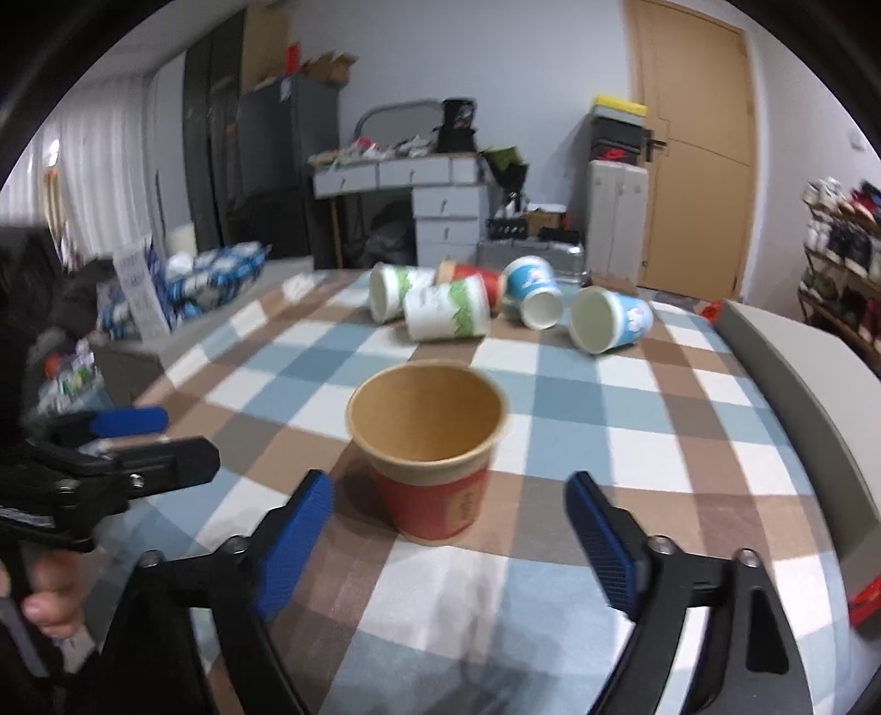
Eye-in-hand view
Dragging both straight at the camera, does the green-and-white cup located at (447, 311) reach it after the red cup located at (427, 423)?
(A) yes
(B) no
-> (A)
Subtracting the camera distance of the red cup located at (427, 423) from that of the green-and-white cup located at (447, 311), is the result negative or positive?
(A) negative
(B) positive
-> (B)
